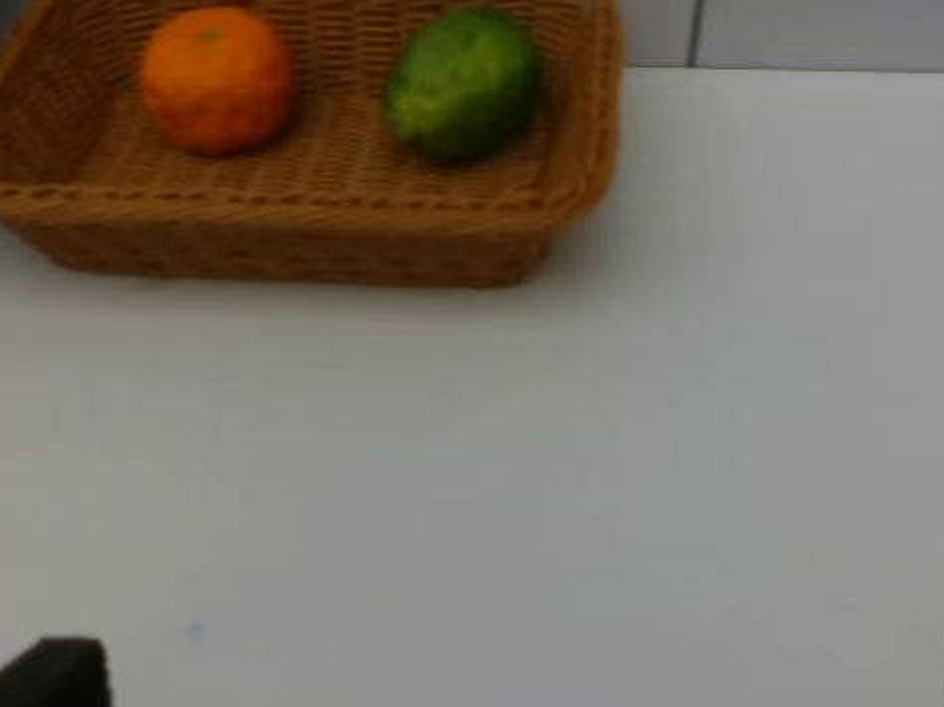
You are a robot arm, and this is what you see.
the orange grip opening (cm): 7
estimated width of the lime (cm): 7
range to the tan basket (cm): 58
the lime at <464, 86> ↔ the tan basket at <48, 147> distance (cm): 20
